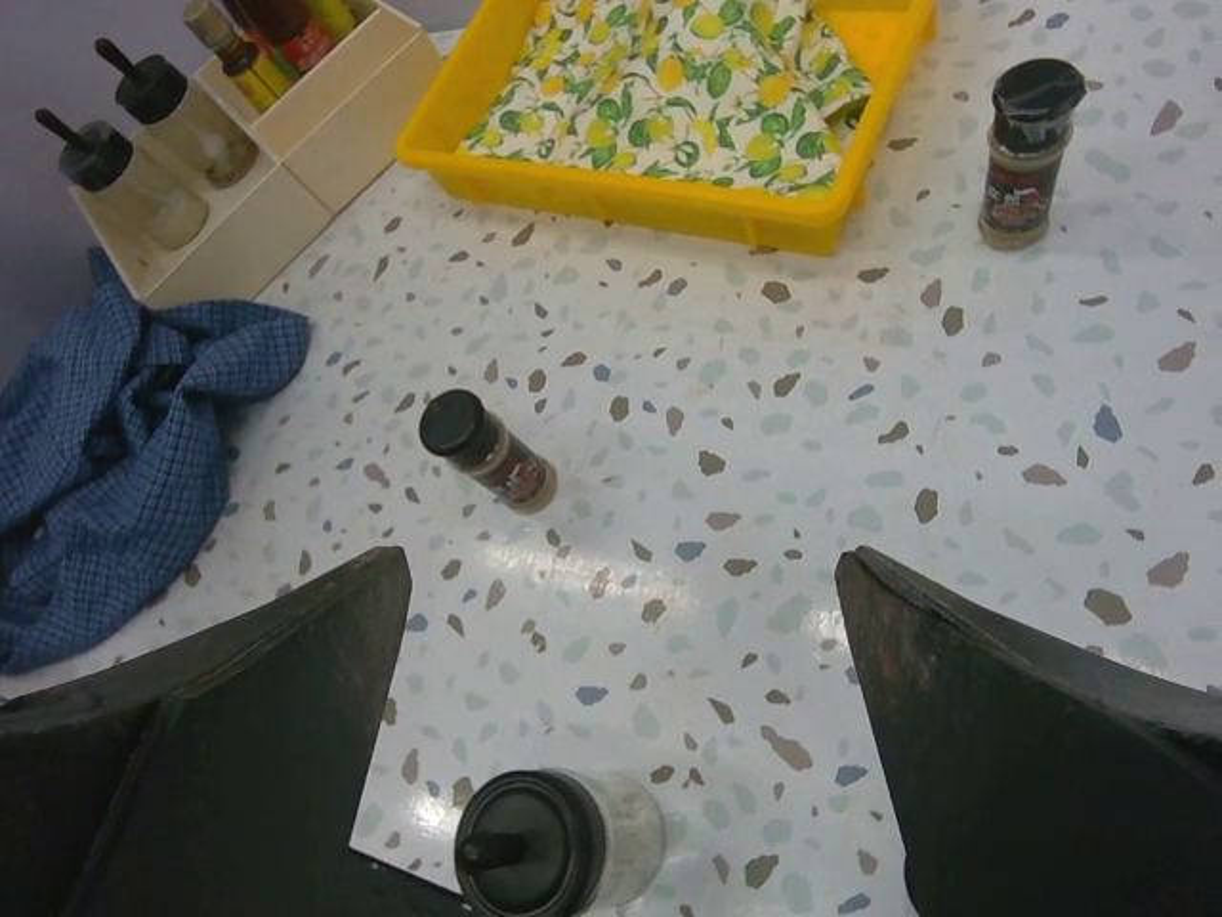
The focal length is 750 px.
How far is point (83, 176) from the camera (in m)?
0.663
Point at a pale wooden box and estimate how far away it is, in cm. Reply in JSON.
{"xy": [325, 138], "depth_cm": 63.2}
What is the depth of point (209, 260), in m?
0.628
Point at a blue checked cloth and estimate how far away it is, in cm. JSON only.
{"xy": [111, 453], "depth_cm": 58.3}
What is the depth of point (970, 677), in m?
0.090
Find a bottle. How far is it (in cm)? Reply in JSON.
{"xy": [146, 199], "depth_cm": 71.4}
